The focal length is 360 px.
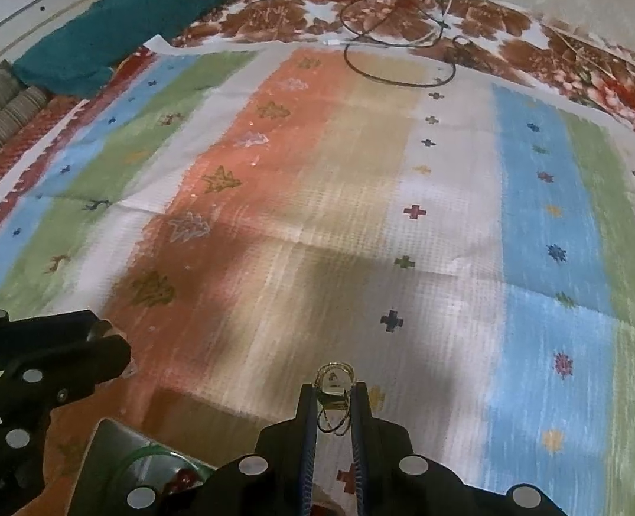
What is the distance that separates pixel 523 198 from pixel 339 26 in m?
0.496

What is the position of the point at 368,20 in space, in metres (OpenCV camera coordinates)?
(0.090, -0.474, 0.604)

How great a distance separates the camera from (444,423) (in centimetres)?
20.7

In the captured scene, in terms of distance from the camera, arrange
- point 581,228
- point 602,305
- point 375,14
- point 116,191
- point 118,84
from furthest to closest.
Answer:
point 375,14 → point 118,84 → point 116,191 → point 581,228 → point 602,305

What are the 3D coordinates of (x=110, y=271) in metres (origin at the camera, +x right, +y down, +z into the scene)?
(-0.187, 0.006, 0.291)

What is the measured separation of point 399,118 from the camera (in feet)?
1.341

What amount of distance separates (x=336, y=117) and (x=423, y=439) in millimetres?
352

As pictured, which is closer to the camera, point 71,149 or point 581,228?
point 581,228

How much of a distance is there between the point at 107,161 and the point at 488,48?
0.661 metres

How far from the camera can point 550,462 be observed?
0.181 metres

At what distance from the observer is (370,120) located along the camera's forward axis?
0.406 m

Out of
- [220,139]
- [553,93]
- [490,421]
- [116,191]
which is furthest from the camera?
[553,93]

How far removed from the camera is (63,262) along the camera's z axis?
306mm

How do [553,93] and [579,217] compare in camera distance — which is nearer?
[579,217]

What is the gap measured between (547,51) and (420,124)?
18.26 inches

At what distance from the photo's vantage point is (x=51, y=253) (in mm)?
315

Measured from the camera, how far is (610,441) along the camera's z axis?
0.596ft

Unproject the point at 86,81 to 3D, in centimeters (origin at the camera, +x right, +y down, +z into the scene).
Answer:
(-45.4, -36.4, 55.0)

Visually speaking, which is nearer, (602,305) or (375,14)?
(602,305)

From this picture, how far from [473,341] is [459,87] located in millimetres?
398

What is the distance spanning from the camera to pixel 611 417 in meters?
0.193

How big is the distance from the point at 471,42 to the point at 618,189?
397 mm

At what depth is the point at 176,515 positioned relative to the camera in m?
0.059
